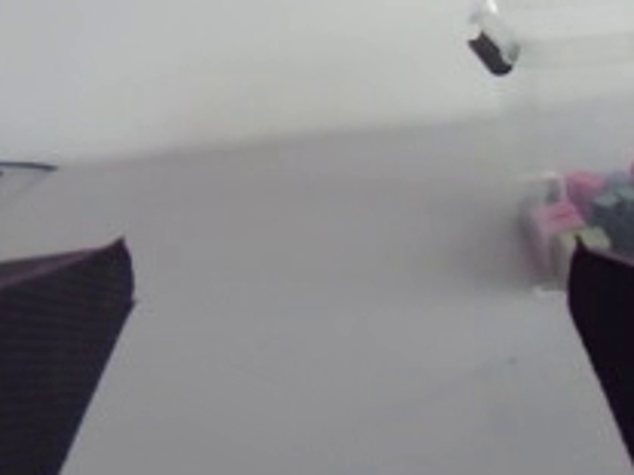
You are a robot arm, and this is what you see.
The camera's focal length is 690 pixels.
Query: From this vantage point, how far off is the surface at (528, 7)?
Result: 51.0 centimetres
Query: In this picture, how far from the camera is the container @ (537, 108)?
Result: 38.2 centimetres
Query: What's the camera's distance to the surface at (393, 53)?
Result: 77.1 centimetres
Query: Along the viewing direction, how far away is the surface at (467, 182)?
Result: 63.7 centimetres
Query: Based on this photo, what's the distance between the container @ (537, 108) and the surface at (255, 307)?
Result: 23.9 centimetres
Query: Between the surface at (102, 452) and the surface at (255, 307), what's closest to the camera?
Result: the surface at (102, 452)
